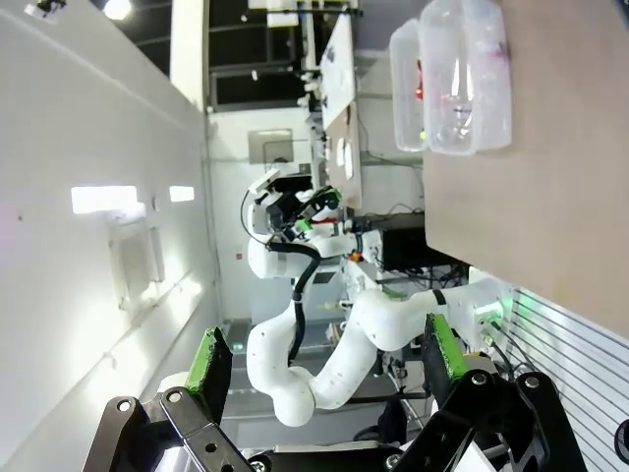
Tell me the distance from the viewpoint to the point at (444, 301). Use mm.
~890 mm.
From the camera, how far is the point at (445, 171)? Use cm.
~90.3 cm.
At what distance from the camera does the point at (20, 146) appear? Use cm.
~166.9 cm.
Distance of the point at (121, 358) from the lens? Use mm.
~2696 mm.
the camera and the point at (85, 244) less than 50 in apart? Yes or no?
No.
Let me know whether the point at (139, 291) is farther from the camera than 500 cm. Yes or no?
No.
